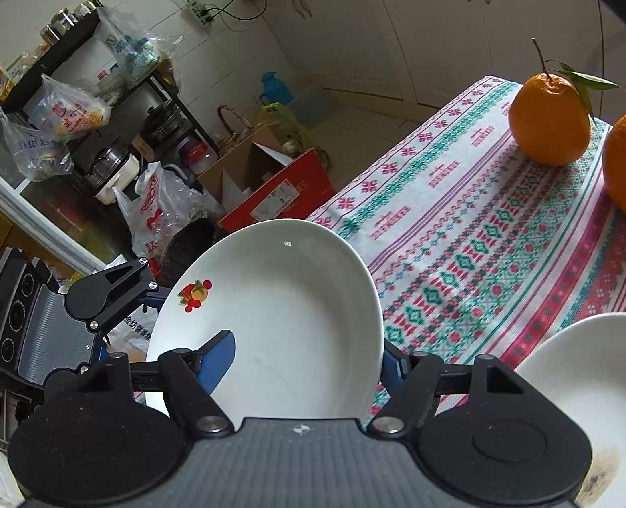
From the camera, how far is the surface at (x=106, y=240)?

1.084 meters

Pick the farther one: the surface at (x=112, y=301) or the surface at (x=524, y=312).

the surface at (x=112, y=301)

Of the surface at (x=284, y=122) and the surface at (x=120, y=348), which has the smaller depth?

the surface at (x=120, y=348)

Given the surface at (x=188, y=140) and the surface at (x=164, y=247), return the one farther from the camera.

the surface at (x=188, y=140)

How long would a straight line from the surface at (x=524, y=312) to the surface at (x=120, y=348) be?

0.883 meters

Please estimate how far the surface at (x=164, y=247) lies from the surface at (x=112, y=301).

0.944 meters

